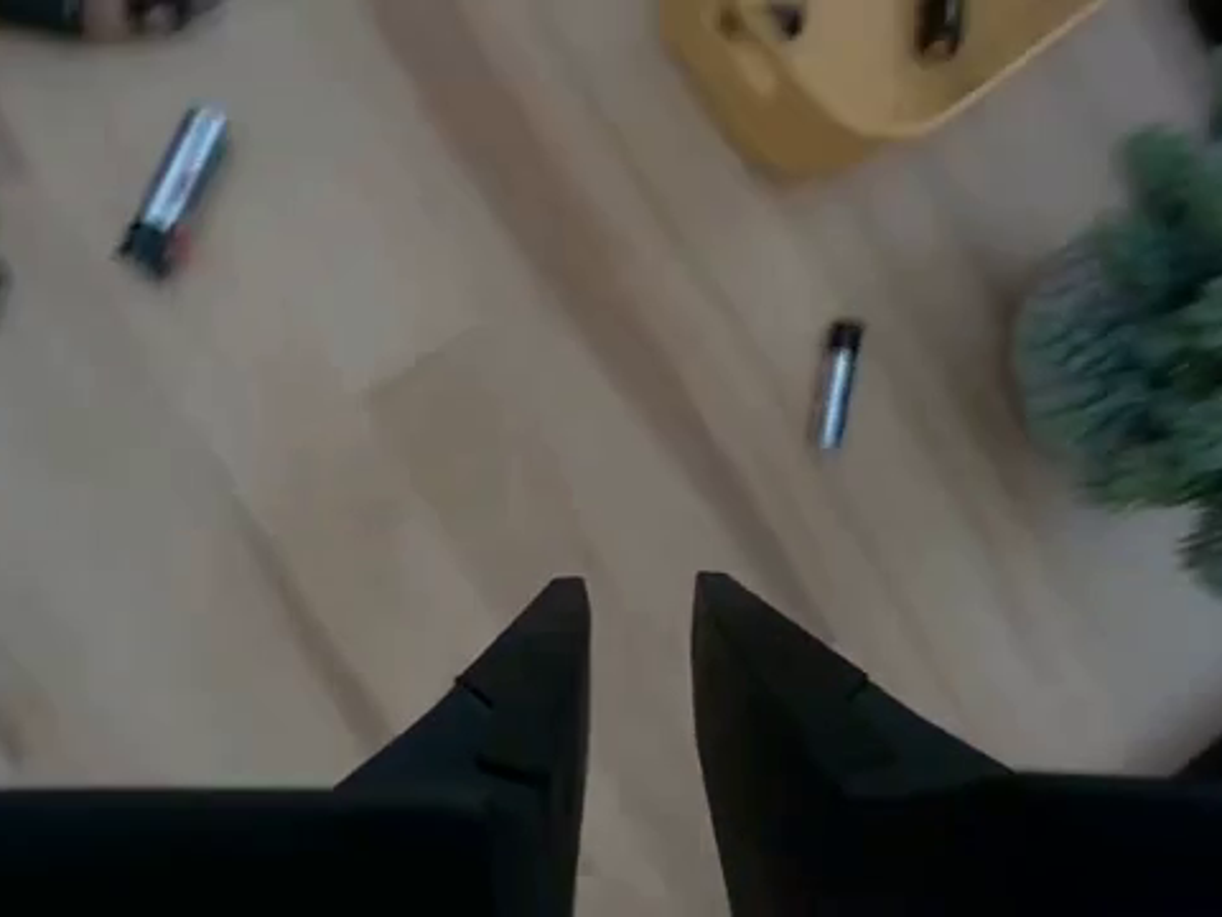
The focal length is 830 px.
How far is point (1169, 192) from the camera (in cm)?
20.3
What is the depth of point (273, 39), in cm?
25.2
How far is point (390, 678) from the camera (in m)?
0.252
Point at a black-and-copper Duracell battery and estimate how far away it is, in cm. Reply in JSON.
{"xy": [846, 332], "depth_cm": 27.9}
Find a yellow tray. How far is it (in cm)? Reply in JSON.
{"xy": [897, 92], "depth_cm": 28.4}
